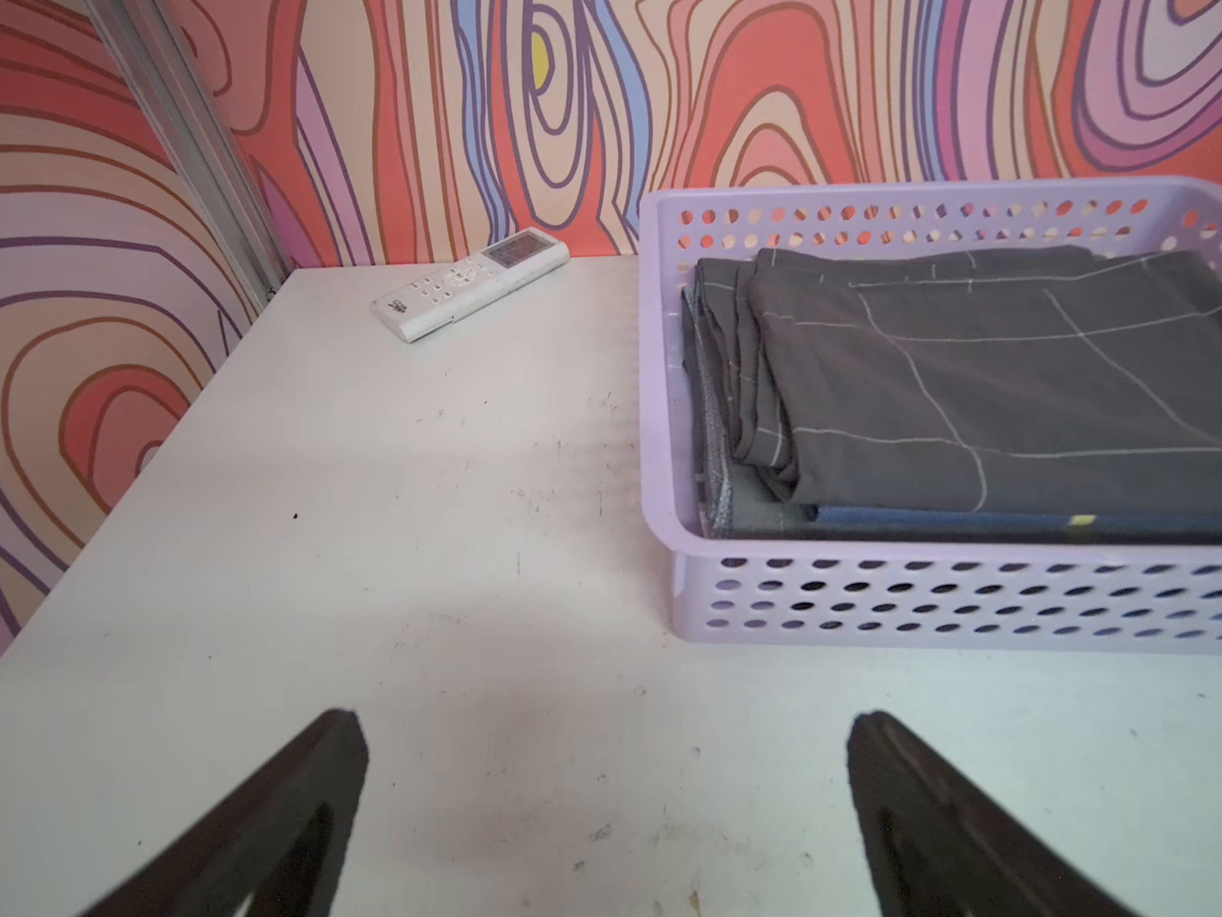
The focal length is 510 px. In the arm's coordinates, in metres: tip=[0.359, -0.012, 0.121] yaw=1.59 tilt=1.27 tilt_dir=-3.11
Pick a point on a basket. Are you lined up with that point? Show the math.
Basket: at (858, 594)
Where the gripper would land if it went straight down: (616, 865)
Offset right in the image ~ 0.088 m
Offset up in the image ~ 0.063 m
Image right, in the arm's axes = (cos(yaw), sin(yaw)) = (cos(1.59), sin(1.59)) = (-0.019, 1.000)
Image up, in the arm's axes = (-sin(yaw), cos(yaw)) = (-1.000, -0.019)
Move = offset right * image right + offset up * image up = 0.088 * (-0.019, 1.000) + 0.063 * (-1.000, -0.019) = (-0.065, 0.087) m
New position = tip + move = (0.359, -0.012) + (-0.065, 0.087) = (0.294, 0.075) m
Distance to move = sqrt((-0.065)**2 + 0.087**2) = 0.109 m
Lined up (within 0.02 m)? 0.109 >= 0.02, so no
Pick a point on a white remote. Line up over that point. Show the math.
White remote: at (456, 291)
Where the gripper would land if it went straight down: (616, 865)
Offset right in the image ~ -0.112 m
Offset up in the image ~ 0.324 m
Image right, in the arm's axes = (cos(yaw), sin(yaw)) = (cos(1.59), sin(1.59)) = (-0.019, 1.000)
Image up, in the arm's axes = (-sin(yaw), cos(yaw)) = (-1.000, -0.019)
Move = offset right * image right + offset up * image up = -0.112 * (-0.019, 1.000) + 0.324 * (-1.000, -0.019) = (-0.322, -0.118) m
New position = tip + move = (0.359, -0.012) + (-0.322, -0.118) = (0.037, -0.130) m
Distance to move = sqrt((-0.322)**2 + (-0.118)**2) = 0.343 m
Lined up already (within 0.02 m)? 0.343 >= 0.02, so no
